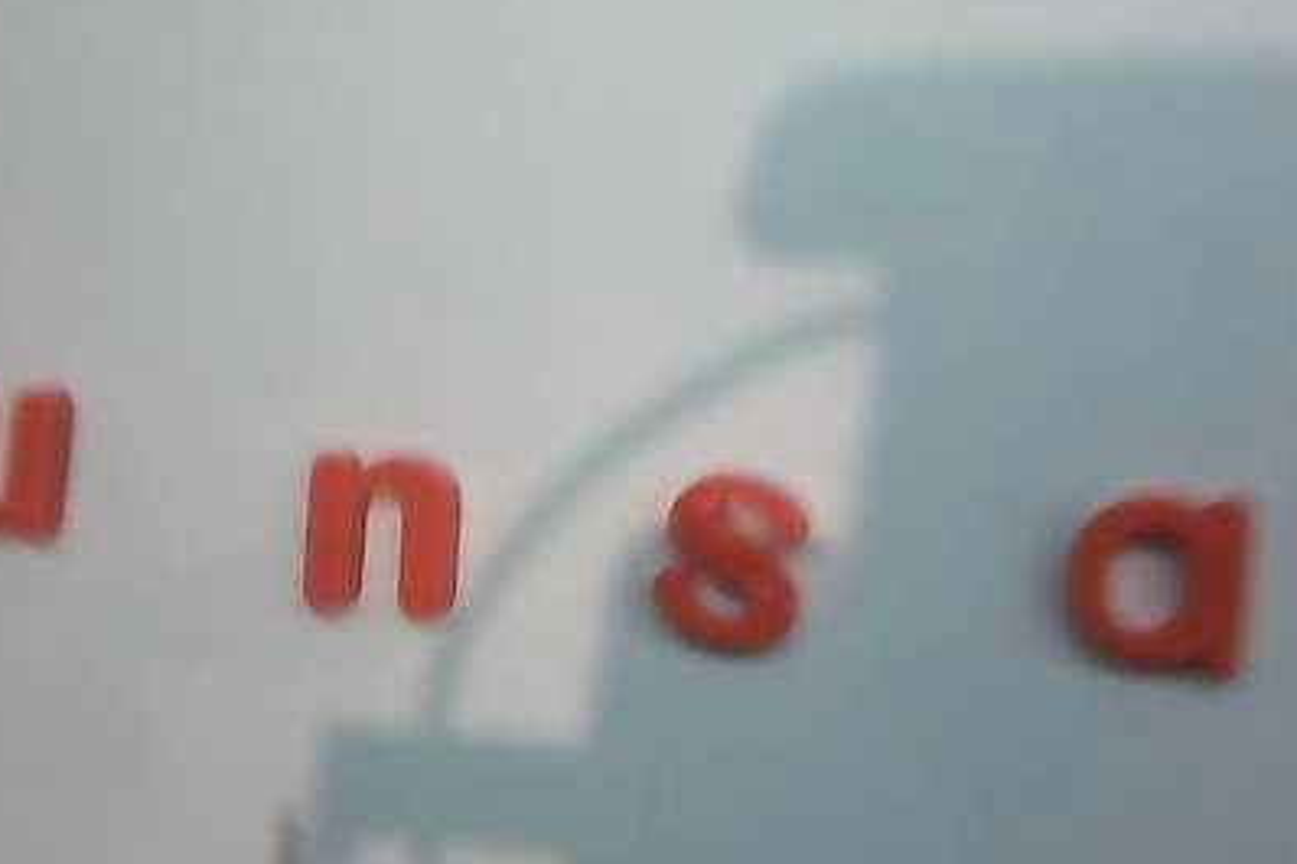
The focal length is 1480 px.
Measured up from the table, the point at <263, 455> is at 0.0 in.
